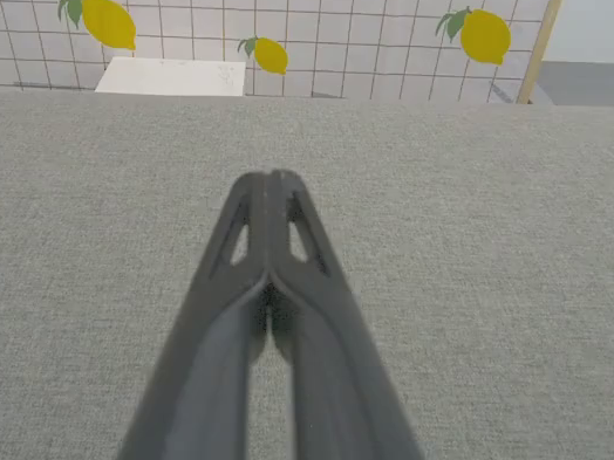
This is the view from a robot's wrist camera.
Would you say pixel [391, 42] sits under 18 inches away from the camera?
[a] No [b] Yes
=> a
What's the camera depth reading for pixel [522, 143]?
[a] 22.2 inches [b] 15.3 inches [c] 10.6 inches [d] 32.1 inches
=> b
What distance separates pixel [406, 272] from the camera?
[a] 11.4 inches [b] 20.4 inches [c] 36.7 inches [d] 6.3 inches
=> a
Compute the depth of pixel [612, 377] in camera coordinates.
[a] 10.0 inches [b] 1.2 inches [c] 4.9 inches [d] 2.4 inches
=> a
